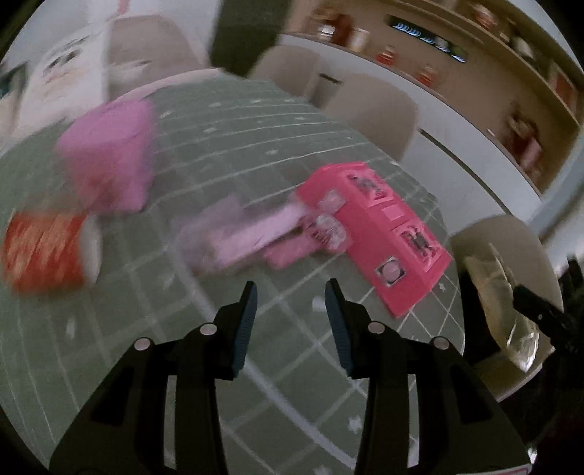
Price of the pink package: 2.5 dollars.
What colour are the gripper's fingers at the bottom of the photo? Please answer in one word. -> Black
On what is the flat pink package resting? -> On the table
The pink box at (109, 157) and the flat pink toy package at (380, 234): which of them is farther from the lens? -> flat pink toy package
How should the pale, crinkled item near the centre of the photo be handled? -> It should be gripped gently, as it looks soft and could easily be crushed.
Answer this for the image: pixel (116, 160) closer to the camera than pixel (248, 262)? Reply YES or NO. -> YES
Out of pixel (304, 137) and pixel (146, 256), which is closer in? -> pixel (146, 256)
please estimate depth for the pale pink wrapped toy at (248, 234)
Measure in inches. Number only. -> 7.1
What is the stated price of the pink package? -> The stated price of the pink package is 2.5 dollars.
